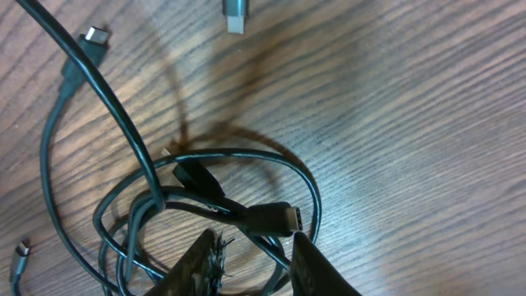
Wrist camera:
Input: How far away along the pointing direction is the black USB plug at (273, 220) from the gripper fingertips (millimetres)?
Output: 11
